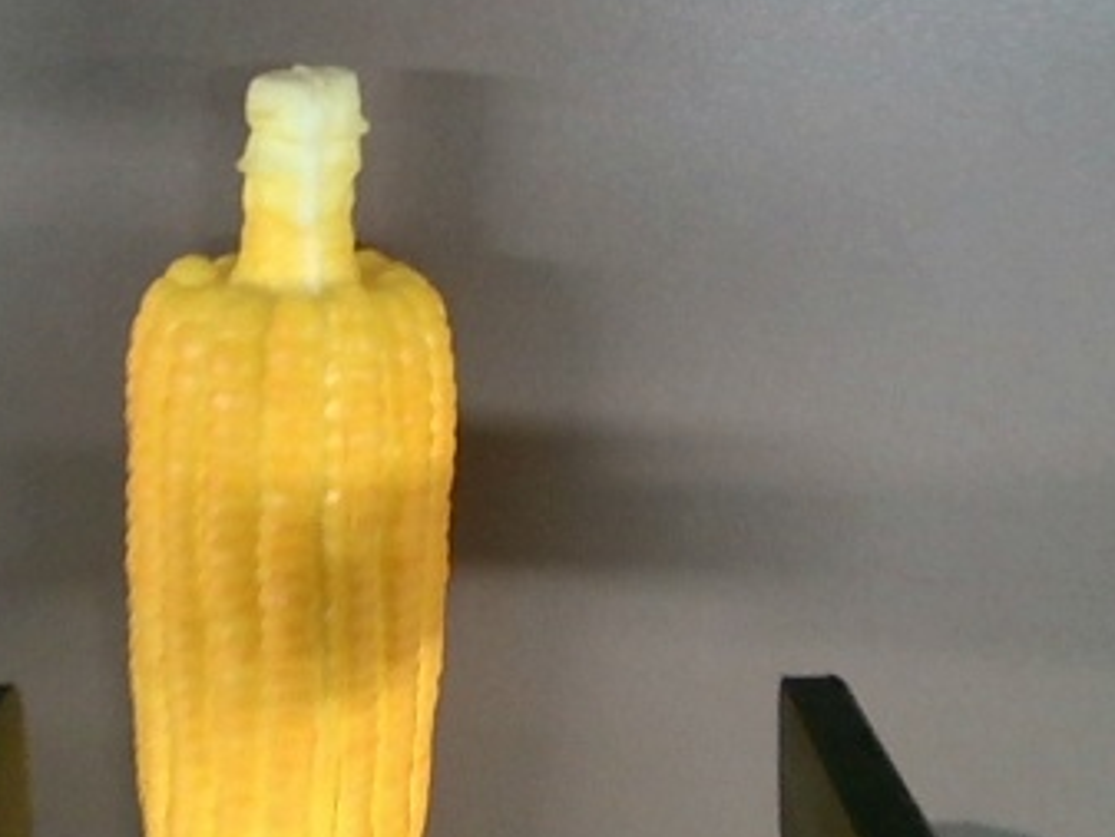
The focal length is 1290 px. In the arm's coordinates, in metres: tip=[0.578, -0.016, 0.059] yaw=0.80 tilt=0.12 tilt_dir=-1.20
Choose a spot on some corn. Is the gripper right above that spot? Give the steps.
Corn: pixel (296, 626)
Where the gripper would land: (427, 580)
Error right in the image ≈ -0.019 m
Error up in the image ≈ -0.003 m
Image right, in the arm's axes = (cos(yaw), sin(yaw)) = (cos(0.80), sin(0.80)) = (0.697, 0.717)
Image up, in the arm's axes = (-sin(yaw), cos(yaw)) = (-0.717, 0.697)
Move = error right × image right + error up × image up = -0.019 × (0.697, 0.717) + (-0.003) × (-0.717, 0.697) = (-0.011, -0.016) m
Goal = tip + move = (0.578, -0.016) + (-0.011, -0.016) = (0.567, -0.032) m
Length of the move = √((-0.011)² + (-0.016)²) = 0.019 m
Lined up (within 0.02 m)? 0.019 < 0.02, so yes
